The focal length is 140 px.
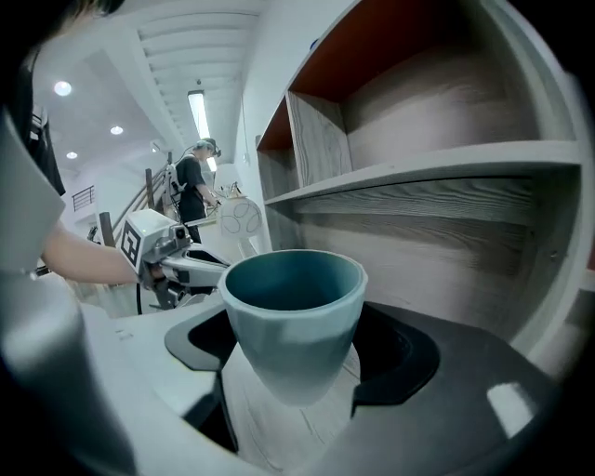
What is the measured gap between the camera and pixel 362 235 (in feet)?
0.99

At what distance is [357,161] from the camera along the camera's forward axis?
0.866ft

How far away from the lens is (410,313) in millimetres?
68

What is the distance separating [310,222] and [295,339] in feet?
1.46

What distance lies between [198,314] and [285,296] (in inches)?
2.88

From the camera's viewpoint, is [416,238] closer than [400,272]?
Yes

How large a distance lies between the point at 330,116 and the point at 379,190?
19.0cm

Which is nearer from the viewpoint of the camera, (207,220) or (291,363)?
(291,363)

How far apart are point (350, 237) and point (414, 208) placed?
0.17 m

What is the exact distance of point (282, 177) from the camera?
1.713 ft

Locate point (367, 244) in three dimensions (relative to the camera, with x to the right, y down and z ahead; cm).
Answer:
(15.4, 2.1, 29.4)

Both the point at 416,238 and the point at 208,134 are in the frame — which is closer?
the point at 416,238

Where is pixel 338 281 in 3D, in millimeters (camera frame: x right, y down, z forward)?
(32, 36, 106)

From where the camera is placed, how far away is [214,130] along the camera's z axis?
209.0cm

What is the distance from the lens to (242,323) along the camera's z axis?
67 millimetres

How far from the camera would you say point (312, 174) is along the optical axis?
0.24m

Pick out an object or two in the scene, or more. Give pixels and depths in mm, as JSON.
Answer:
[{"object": "teal cup", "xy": [293, 317], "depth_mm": 58}]

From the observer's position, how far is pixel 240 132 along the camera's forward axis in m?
1.57
